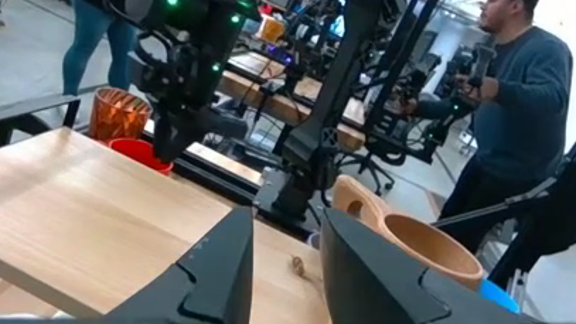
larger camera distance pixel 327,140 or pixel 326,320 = Pixel 327,140
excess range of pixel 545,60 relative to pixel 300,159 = 104.5 centimetres
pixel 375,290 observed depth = 7.6 centimetres
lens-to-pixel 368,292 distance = 7.9 centimetres
